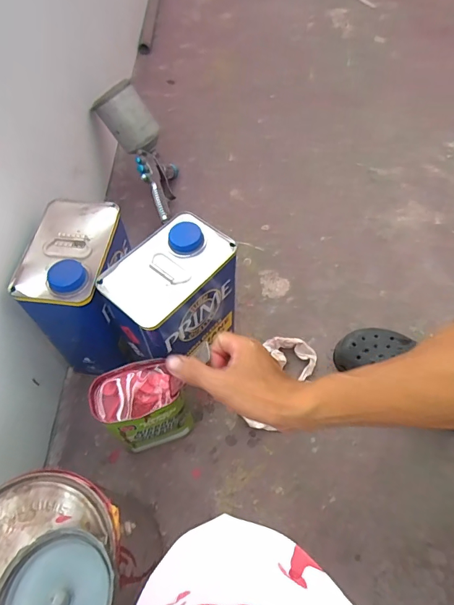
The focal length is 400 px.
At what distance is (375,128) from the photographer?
1.045 meters

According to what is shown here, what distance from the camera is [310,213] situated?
88.3 centimetres

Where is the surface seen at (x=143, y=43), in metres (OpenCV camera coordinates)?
(-0.259, -0.798, 1.245)

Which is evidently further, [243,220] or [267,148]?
[267,148]

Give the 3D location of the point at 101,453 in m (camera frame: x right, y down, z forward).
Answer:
(-0.195, 0.236, 0.630)

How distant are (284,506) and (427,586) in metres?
0.203

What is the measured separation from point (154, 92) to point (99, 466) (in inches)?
38.64

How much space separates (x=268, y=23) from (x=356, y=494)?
1405 mm

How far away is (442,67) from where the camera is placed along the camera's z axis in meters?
1.173

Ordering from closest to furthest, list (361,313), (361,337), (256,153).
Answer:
(361,337) → (361,313) → (256,153)

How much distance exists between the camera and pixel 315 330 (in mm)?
739

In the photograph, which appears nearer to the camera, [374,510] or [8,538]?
[8,538]

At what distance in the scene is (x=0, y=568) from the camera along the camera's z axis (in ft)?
1.245

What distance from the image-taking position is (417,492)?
0.582 m

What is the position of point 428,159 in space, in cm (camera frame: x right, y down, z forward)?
(48.6, -34.6, 97.4)

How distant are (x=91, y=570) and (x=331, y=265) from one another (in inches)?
25.30

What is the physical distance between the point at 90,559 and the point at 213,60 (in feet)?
4.174

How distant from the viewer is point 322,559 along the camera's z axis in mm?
564

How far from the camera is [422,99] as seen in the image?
109.0 cm

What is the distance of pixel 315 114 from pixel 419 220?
1.387 ft

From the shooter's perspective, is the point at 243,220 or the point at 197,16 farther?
the point at 197,16

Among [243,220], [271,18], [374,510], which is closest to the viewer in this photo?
[374,510]

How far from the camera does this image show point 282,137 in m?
1.025
